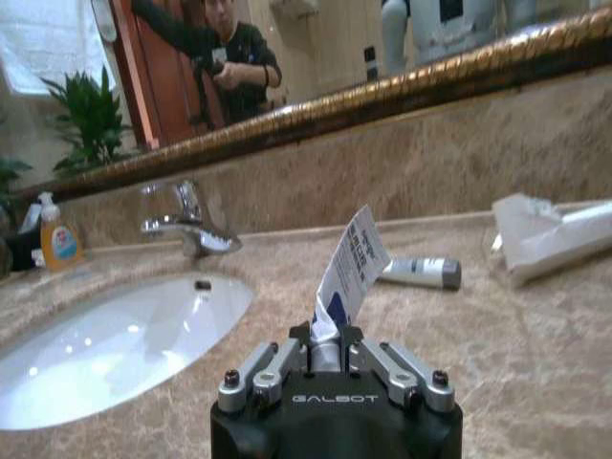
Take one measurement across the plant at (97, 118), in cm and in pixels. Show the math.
True size: about 22.5 cm
Endpoints: (56, 126), (121, 115)
Apparent size = sqrt((121 - 56)^2 + (126 - 115)^2) = 66 px
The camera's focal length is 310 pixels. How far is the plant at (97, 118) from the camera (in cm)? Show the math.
Depth = focal length * true size / apparent size = 310 * 22.5 / 66 = 105.7 cm
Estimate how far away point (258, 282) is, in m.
0.452
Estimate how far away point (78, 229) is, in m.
0.968
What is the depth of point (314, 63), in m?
2.853
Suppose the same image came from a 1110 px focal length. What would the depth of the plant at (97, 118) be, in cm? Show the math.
Depth = focal length * true size / apparent size = 1110 * 22.5 / 66 = 378.4 cm
